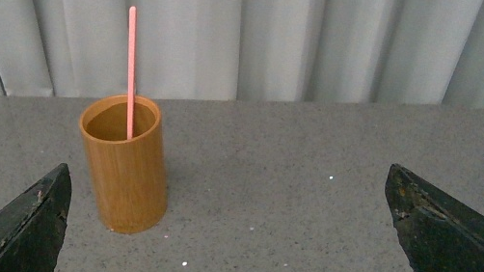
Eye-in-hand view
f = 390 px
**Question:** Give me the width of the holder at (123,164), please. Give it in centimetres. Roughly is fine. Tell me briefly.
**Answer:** Width-wise, the holder at (123,164) comes in at 7cm.

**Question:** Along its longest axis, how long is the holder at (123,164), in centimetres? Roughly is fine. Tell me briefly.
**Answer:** Based on the photo, the length of the holder at (123,164) is estimated at 15cm.

